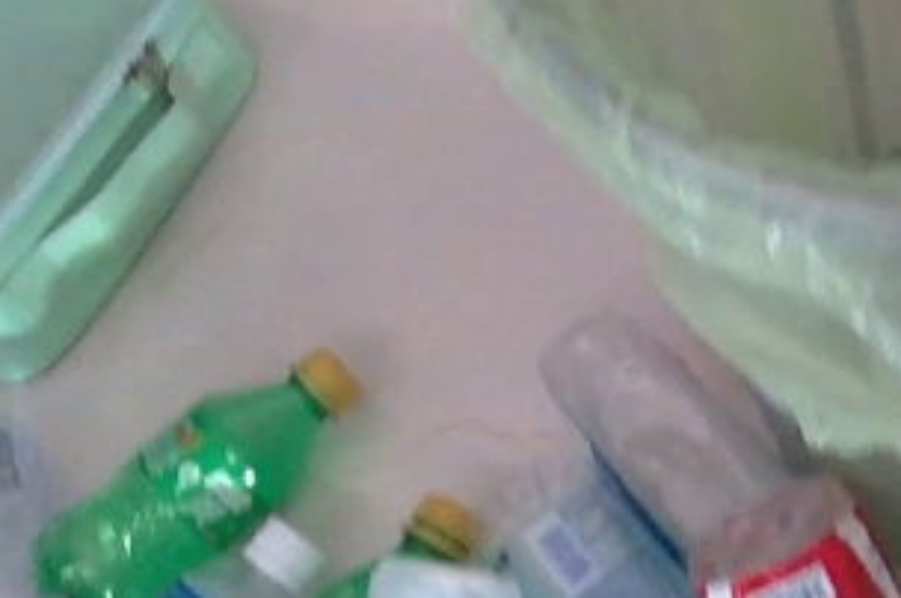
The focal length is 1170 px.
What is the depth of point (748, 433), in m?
0.45
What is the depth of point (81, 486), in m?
0.59
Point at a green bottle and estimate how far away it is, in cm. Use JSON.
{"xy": [223, 469], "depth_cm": 50.3}
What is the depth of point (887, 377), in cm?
22.5
